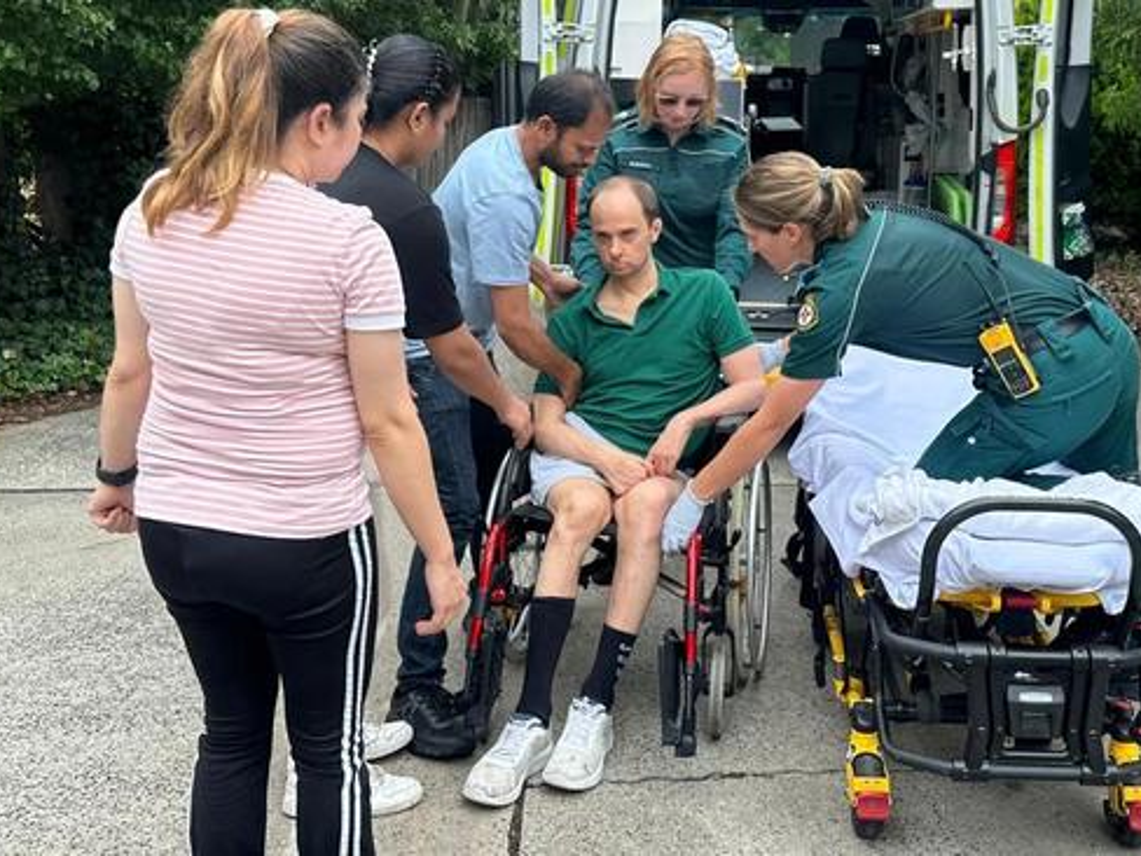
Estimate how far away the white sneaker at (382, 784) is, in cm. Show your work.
Opposite edges: (282, 790), (424, 792)
Actual span across the view ≈ 30.7 cm
Span in the image = √((424 - 282)² + (792 - 790)²) = 142 px
Focal length ≈ 1310 px
Distance from the camera = focal length × actual span / span in the image = 1310 × 30.7 / 142 = 283.2 cm
